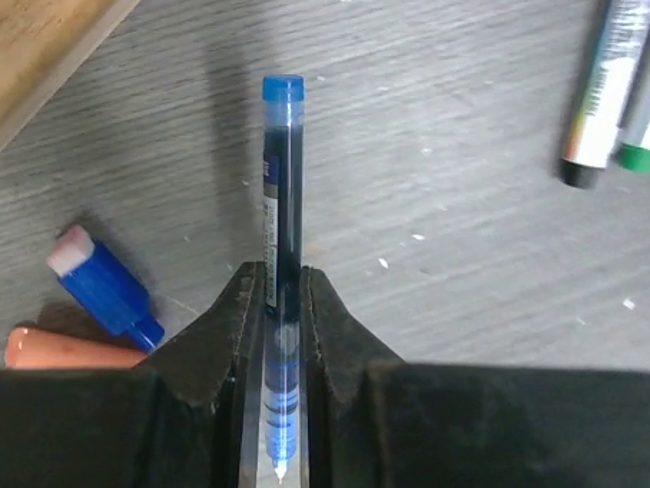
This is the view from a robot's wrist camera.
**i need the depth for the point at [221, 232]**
About 162 mm

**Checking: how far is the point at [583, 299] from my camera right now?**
About 202 mm

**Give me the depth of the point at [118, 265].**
About 155 mm

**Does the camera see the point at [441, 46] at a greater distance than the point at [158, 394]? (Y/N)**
Y

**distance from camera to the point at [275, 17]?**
About 143 mm

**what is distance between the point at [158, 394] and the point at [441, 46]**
About 141 mm

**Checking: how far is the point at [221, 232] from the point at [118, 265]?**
About 30 mm

